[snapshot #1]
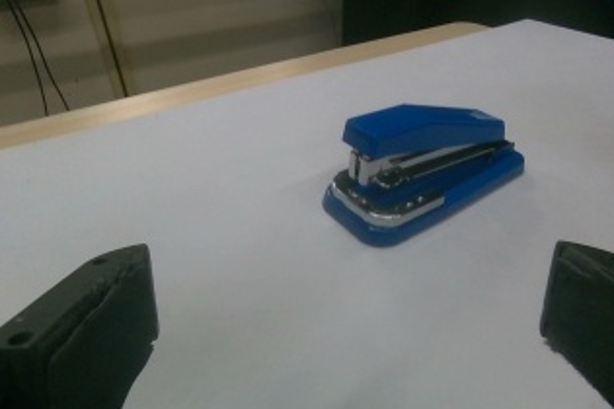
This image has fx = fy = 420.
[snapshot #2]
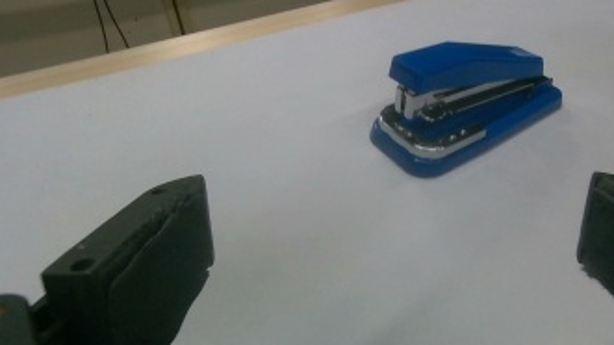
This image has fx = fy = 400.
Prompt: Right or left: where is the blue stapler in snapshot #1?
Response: right

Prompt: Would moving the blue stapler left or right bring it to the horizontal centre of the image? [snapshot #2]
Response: left

